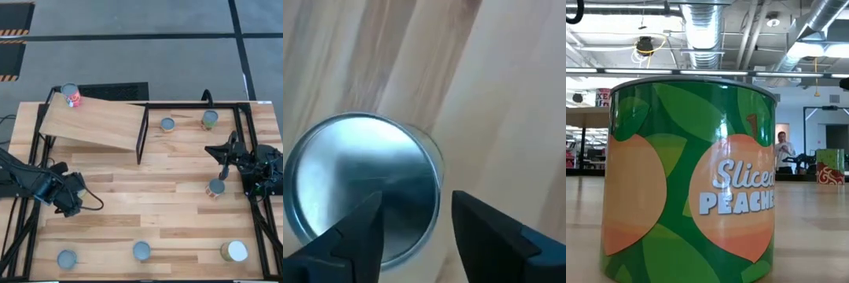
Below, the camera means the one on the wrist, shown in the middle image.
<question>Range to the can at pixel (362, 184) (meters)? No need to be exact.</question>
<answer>roughly 0.12 m</answer>
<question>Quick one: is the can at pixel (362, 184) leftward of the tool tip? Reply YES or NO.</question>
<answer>YES</answer>
